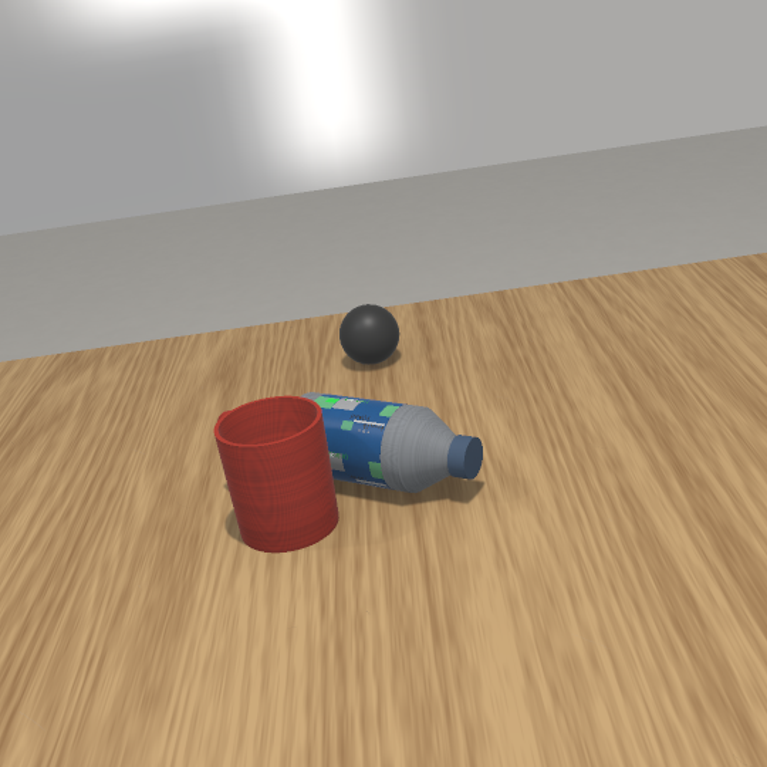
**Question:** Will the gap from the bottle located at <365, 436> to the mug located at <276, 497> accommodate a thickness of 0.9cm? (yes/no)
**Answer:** no

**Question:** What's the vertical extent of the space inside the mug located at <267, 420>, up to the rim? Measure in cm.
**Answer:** 7.7cm

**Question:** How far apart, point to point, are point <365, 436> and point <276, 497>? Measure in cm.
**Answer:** 8.2cm

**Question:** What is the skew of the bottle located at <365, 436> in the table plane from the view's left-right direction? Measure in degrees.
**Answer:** 31 degrees

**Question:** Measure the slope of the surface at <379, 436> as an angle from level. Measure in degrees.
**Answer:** 48 degrees

